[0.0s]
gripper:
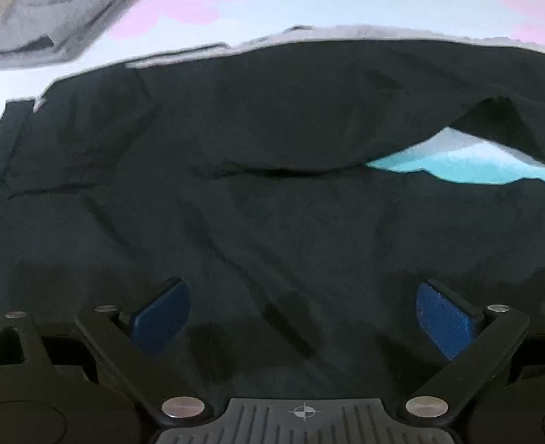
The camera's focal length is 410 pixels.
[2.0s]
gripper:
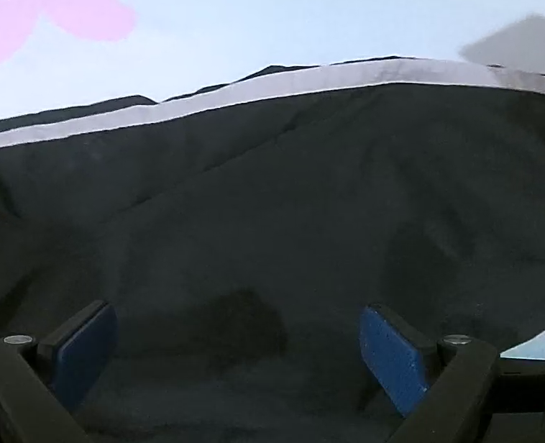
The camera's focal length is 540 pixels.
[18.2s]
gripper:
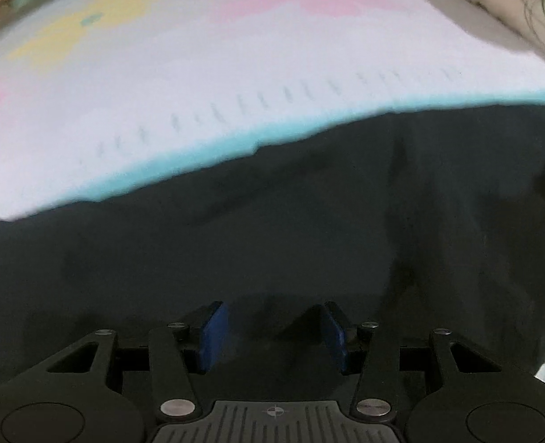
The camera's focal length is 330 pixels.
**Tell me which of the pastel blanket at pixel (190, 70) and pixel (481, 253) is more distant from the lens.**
pastel blanket at pixel (190, 70)

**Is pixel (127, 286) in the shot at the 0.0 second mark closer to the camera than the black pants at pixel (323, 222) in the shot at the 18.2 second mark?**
nope

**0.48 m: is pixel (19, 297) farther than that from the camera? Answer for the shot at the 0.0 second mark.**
nope

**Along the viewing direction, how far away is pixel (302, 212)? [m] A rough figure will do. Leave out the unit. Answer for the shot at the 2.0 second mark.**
0.25

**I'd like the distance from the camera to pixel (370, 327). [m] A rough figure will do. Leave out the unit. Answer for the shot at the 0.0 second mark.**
0.23

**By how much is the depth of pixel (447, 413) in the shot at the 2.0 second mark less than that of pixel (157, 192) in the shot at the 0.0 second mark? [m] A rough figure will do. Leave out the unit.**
0.20

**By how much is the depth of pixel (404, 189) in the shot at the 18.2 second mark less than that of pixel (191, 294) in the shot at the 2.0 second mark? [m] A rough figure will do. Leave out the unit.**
0.03

